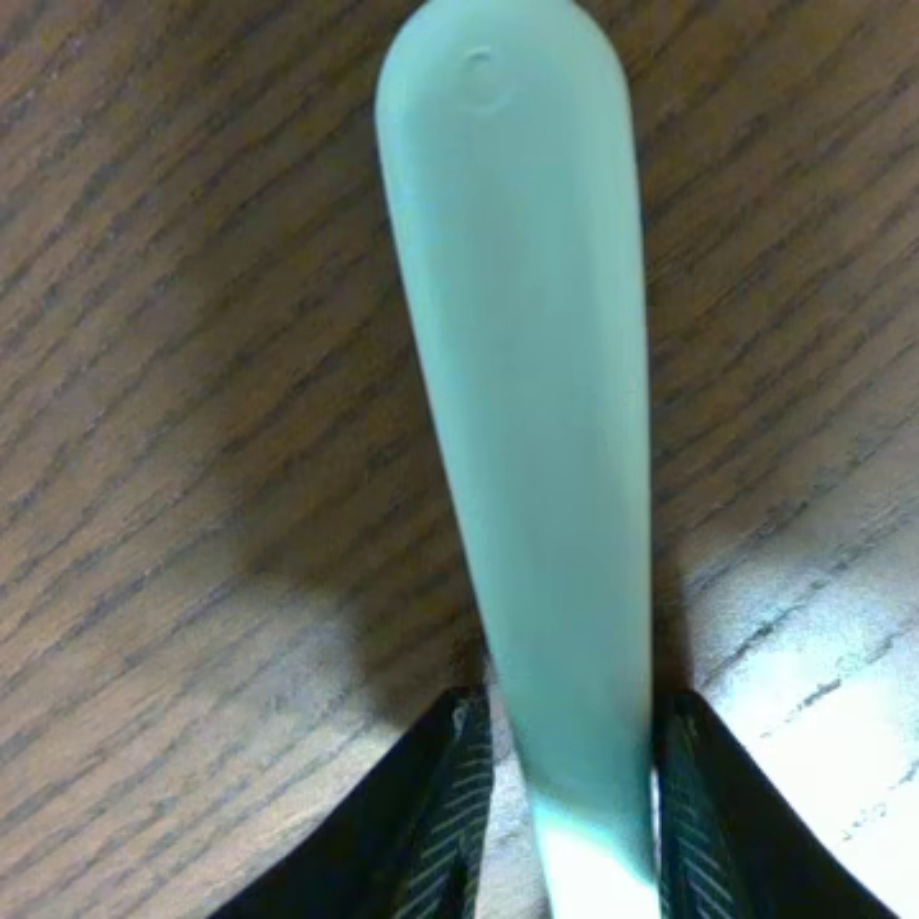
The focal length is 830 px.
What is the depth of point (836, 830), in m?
0.100
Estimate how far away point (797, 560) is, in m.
0.089
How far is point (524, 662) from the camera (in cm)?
8.8
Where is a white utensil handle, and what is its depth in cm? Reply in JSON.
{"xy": [506, 136], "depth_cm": 7.0}
